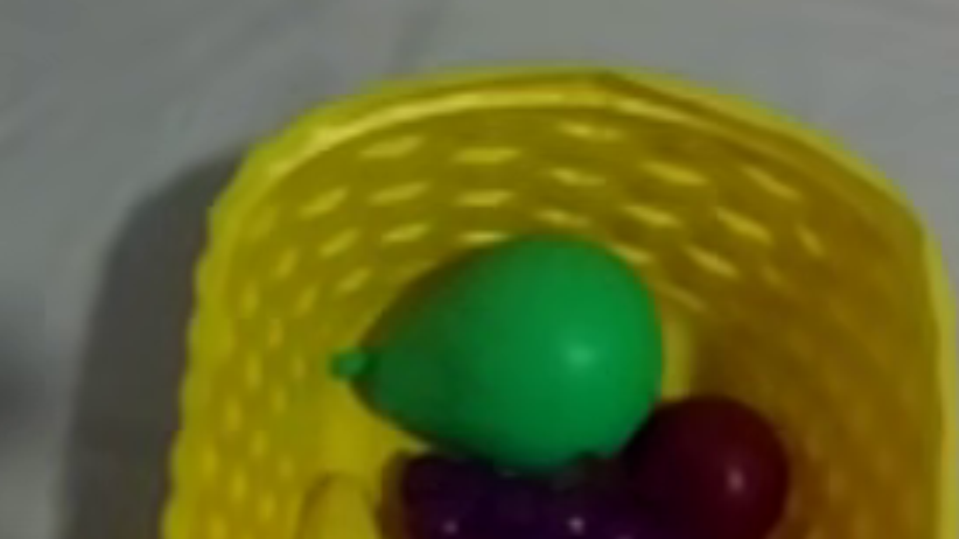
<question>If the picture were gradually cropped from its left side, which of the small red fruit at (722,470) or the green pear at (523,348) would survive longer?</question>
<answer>the small red fruit</answer>
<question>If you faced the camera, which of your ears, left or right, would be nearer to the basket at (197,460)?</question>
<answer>right</answer>
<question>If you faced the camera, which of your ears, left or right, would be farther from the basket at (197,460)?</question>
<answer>left</answer>
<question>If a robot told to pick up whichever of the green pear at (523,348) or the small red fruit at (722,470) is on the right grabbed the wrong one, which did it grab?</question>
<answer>the green pear</answer>
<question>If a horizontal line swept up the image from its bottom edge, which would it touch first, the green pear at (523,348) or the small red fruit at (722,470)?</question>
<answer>the small red fruit</answer>
